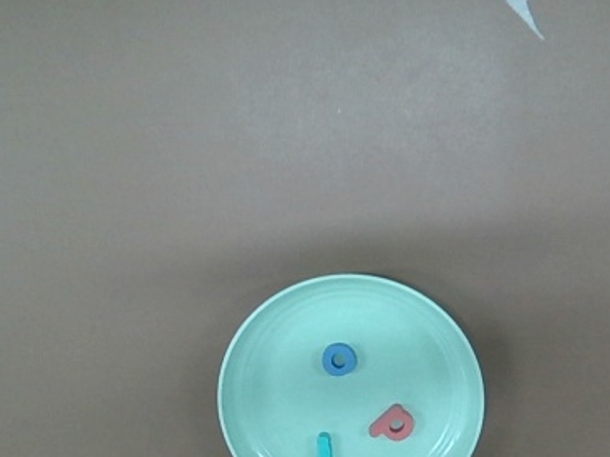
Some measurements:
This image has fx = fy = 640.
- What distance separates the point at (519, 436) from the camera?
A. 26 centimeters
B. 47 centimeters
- B
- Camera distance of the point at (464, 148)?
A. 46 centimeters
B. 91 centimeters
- A
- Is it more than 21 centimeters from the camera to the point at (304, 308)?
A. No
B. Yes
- B
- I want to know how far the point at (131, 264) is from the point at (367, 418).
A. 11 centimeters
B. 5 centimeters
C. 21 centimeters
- C
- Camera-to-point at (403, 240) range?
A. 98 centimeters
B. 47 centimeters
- B
